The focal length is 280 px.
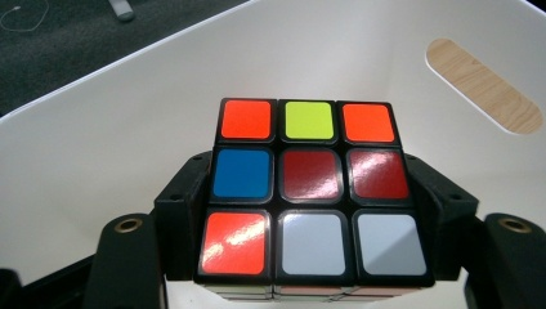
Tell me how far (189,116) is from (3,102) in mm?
1271

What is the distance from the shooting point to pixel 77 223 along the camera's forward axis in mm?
147

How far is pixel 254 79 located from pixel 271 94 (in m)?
0.027

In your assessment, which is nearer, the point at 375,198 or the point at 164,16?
the point at 375,198

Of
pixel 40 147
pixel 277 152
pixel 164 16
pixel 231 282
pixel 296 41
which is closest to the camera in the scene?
pixel 231 282

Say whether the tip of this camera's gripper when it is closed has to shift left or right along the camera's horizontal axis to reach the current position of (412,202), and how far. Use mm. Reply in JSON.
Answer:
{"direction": "right", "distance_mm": 29}

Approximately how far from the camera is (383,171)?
83mm

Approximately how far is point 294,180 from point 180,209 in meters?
0.032

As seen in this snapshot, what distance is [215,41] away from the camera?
139mm

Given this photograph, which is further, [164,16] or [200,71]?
[164,16]

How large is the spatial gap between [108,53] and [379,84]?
1218mm

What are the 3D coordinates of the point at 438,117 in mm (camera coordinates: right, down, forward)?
(128, -29, 215)

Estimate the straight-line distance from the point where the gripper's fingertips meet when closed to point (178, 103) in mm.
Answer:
81

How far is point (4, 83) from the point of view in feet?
3.429

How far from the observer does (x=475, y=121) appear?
193 mm

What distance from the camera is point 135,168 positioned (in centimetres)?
16.6

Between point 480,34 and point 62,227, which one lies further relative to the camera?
point 480,34

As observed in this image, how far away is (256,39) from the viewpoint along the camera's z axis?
15.4cm

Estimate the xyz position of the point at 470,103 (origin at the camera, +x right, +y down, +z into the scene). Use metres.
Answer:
(0.135, -0.035, 0.190)

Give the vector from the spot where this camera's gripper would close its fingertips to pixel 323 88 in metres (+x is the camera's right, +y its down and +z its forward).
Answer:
(0.033, -0.064, 0.122)

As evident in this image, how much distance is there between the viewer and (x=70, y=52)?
1120 millimetres

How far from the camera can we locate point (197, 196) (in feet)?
0.245

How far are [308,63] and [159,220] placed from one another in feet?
0.536

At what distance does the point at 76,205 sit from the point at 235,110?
10.9cm

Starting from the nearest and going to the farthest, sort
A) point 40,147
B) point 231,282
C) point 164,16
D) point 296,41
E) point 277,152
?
point 231,282 → point 277,152 → point 40,147 → point 296,41 → point 164,16

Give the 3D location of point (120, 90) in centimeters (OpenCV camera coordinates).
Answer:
(-6.9, -2.9, 12.5)

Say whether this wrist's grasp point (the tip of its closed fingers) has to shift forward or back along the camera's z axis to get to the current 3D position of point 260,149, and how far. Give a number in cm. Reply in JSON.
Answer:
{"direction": "back", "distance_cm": 2.6}
